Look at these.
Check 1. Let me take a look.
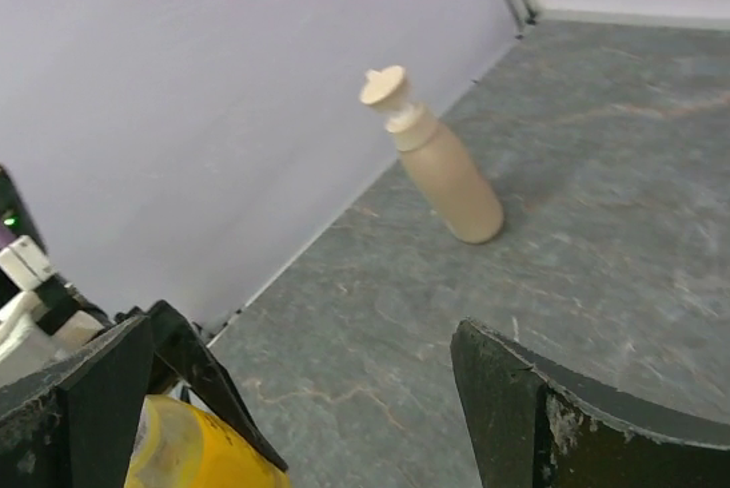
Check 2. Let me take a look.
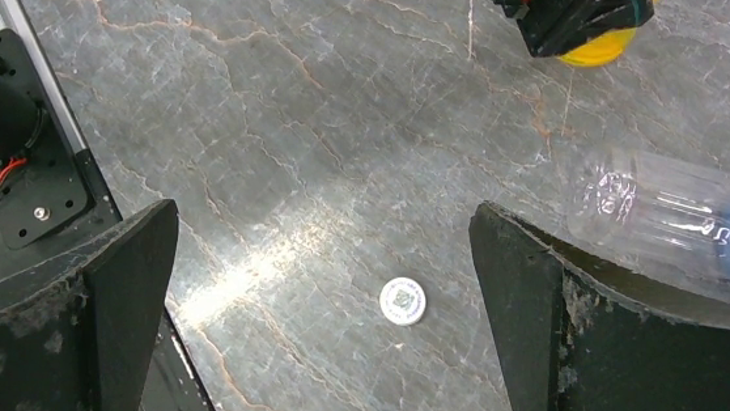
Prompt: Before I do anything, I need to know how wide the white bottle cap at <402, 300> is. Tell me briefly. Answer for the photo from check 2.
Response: Close to 1.2 inches.

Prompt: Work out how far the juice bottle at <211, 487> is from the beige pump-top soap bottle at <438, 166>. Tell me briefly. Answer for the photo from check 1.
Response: approx 15.0 inches

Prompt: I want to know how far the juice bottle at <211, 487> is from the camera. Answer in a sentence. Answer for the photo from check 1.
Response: The camera is 9.0 inches from the juice bottle at <211, 487>.

